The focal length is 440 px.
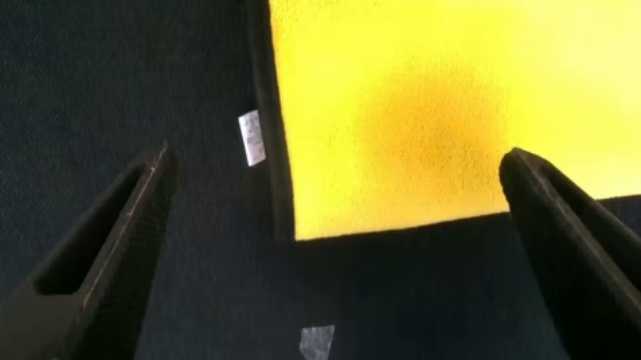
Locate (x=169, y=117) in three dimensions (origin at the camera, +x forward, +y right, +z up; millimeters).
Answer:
(201, -71, 29)

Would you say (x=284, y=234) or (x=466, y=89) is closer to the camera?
(x=466, y=89)

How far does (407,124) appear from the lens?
0.196 m

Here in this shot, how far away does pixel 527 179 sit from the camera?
109 millimetres

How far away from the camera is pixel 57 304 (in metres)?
0.070

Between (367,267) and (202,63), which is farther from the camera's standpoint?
(367,267)

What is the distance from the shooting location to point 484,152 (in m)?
0.200

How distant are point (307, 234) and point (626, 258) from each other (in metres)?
0.135

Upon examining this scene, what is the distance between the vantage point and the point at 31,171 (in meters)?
0.199

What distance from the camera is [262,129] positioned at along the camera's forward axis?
206 mm

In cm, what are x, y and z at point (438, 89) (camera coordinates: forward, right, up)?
(19.5, 5.2, 4.0)

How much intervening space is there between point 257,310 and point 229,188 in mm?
67

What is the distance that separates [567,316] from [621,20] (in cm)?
16.4

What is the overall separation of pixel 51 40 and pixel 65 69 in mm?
13

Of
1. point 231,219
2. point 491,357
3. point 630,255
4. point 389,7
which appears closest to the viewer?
point 630,255

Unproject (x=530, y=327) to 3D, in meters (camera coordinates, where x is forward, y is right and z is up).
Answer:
(0.247, 0.117, -0.082)

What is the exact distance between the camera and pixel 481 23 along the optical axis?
19.1cm

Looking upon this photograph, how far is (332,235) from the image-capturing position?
205mm

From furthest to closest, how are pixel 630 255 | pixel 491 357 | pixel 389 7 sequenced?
1. pixel 491 357
2. pixel 389 7
3. pixel 630 255

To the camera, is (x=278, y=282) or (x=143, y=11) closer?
(x=143, y=11)

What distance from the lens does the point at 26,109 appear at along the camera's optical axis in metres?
0.193

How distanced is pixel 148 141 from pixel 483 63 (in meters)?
0.157

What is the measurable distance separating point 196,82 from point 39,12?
7.5 cm
